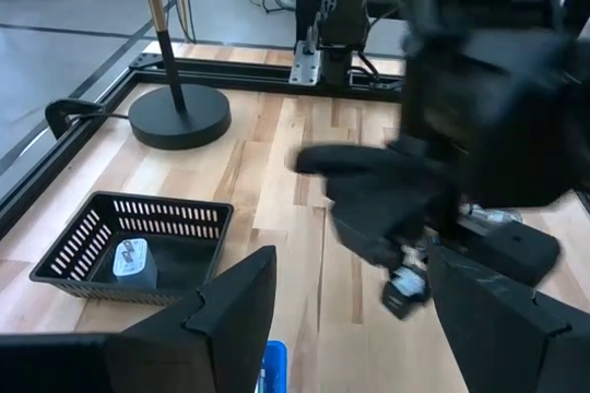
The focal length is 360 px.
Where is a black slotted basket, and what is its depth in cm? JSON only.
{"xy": [181, 225], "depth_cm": 39.7}
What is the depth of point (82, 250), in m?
0.361
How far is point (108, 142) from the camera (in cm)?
53.1
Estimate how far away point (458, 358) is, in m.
0.088
